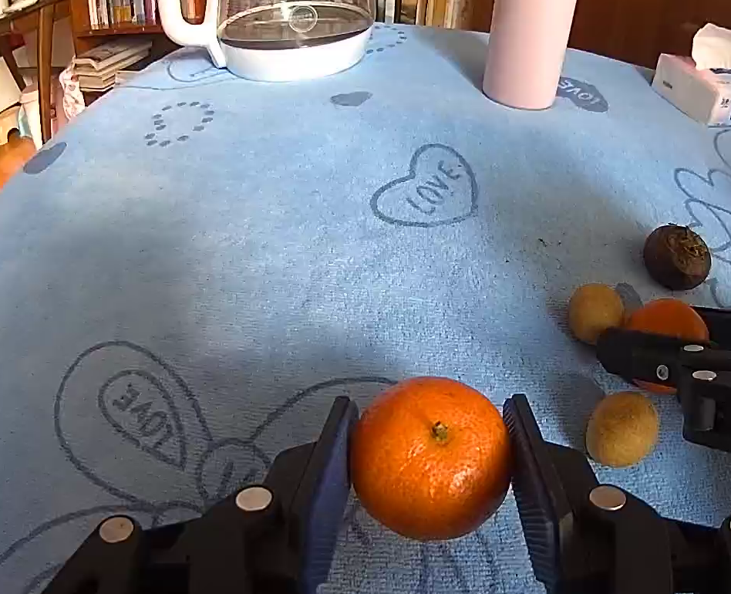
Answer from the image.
By how much does the camera's distance to the point at (293, 90) exceed its distance to the mandarin at (432, 457)? Tell me briefly.

Depth difference is 25.5 cm.

I'm wondering how far the mandarin at (432, 457) is from the blue tablecloth at (281, 241). Tell me briefly.

Somewhere around 15.7 cm.

Next: the blue tablecloth at (281, 241) or the point at (410, 183), which is closer to the camera? Tell me briefly.

The nearer one is the blue tablecloth at (281, 241).

please estimate depth for the point at (605, 536)
Tell me briefly.

The camera is 6.4 cm from the point at (605, 536).

